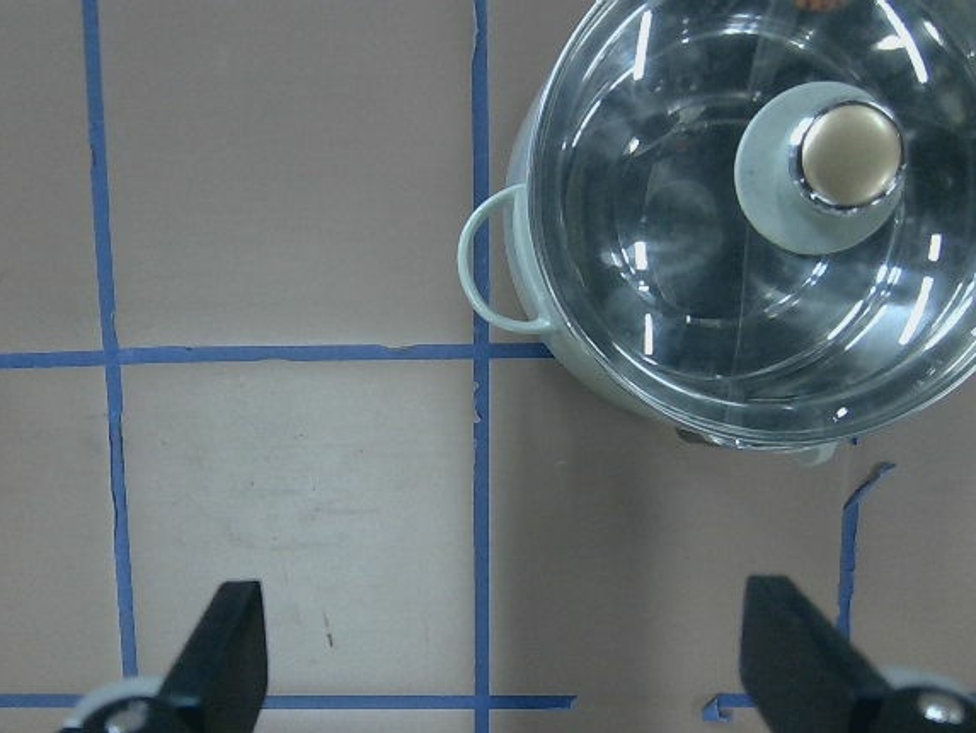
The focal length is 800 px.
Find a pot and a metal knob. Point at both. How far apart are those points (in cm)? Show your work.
Pot: at (780, 212), depth ~ 32.1 cm
Metal knob: at (852, 145), depth ~ 29.9 cm
Difference across the image ~ 2.7 cm
Depth difference = 32.1 - 29.9 = 2.2 cm
Straight-line distance = sqrt(difference across the image**2 + depth difference**2) = sqrt(2.7**2 + 2.2**2) = 3.5 cm
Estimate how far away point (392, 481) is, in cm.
52.0
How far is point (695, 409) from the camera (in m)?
0.373
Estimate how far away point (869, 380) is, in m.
0.384
